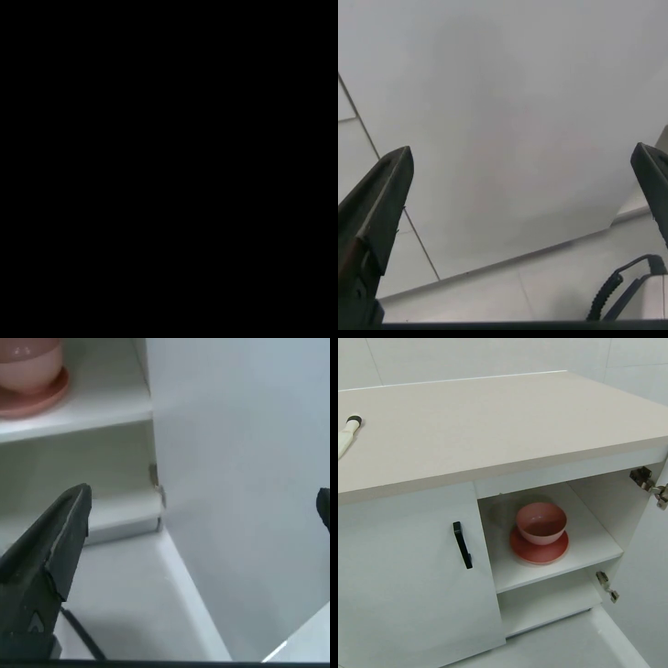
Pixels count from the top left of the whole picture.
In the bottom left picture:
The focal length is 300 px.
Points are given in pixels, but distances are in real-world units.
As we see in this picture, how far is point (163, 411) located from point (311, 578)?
345 mm

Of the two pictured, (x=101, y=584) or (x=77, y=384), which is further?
(x=101, y=584)

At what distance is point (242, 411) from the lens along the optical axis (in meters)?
0.27

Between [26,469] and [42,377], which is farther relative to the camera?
[26,469]

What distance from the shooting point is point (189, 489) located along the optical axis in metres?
0.49

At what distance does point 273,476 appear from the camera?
0.25 metres

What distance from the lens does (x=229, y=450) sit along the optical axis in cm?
31.2

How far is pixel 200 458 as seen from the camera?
398mm

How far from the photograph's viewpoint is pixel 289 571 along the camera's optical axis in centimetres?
27.3

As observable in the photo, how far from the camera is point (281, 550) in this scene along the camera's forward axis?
0.901 feet

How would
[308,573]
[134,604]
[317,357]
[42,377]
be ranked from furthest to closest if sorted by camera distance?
1. [134,604]
2. [42,377]
3. [308,573]
4. [317,357]

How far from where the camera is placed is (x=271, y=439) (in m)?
0.24

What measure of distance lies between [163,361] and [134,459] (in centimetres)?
39.3

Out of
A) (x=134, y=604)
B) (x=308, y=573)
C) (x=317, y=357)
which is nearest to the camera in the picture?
(x=317, y=357)

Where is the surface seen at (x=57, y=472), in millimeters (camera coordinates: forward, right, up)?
(801, -279, 80)

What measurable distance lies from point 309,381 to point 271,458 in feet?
0.24

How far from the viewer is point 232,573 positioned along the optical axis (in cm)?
42.2

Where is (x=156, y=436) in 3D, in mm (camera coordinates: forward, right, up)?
(572, -15, 127)

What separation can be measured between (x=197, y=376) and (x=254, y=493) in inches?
5.79

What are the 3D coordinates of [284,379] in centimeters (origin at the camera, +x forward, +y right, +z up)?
(20.1, 8.3, 8.5)

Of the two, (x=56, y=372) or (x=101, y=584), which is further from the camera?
(x=101, y=584)

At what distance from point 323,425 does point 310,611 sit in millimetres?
165

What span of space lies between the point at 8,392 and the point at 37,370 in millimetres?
73
